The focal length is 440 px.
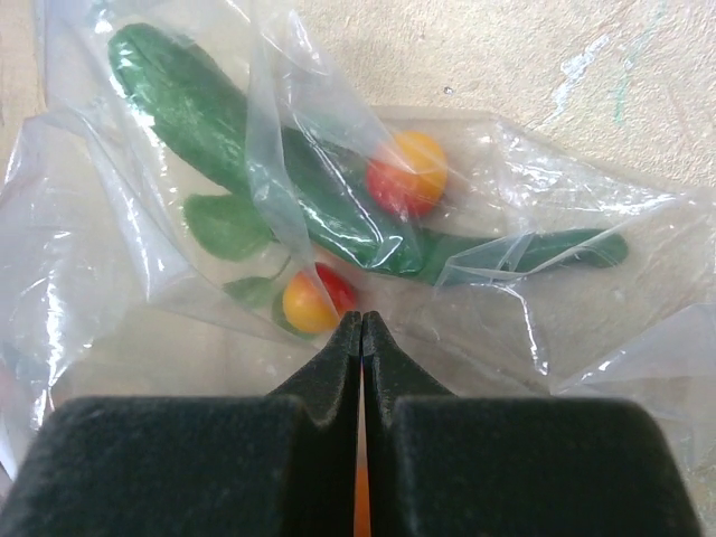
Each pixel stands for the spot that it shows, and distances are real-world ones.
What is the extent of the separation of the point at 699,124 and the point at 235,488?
13.3 cm

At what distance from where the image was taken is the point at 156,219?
21.0 centimetres

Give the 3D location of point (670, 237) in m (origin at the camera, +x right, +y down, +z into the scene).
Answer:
(0.082, -0.010, 0.117)

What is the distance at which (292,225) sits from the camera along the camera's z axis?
167 mm

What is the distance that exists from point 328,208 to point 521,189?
6.6cm

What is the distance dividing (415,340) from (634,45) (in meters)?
0.11

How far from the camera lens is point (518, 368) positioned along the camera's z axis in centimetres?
14.6

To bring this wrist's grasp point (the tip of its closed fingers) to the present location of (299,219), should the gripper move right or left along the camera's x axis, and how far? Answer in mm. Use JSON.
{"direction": "left", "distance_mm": 24}

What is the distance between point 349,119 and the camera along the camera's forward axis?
0.15m

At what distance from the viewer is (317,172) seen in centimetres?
15.9

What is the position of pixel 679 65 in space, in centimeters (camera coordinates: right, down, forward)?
(7.9, -5.2, 10.9)

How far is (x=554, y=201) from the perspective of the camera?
12.9 centimetres

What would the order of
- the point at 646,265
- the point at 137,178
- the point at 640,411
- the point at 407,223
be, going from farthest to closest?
the point at 137,178 > the point at 407,223 > the point at 646,265 > the point at 640,411

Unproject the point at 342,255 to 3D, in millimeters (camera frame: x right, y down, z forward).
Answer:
(-8, -7, 157)

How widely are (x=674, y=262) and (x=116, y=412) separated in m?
0.13

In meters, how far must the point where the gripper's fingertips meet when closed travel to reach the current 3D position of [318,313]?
0.02

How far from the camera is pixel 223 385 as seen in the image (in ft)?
0.70

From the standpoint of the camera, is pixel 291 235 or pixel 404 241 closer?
pixel 404 241

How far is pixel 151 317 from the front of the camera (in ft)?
0.76

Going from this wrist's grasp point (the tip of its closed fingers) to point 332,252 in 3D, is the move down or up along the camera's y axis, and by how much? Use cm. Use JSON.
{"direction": "up", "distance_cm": 2.4}

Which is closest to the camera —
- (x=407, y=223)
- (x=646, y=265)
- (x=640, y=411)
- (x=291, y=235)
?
(x=640, y=411)

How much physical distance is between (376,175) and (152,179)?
0.392ft

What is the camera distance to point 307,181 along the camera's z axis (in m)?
0.16

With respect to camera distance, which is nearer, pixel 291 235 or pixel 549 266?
pixel 549 266

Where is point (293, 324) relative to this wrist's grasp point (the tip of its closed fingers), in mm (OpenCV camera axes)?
(-28, 5, 29)

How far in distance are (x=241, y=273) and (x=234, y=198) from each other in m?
0.03

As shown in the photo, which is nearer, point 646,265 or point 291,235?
point 646,265
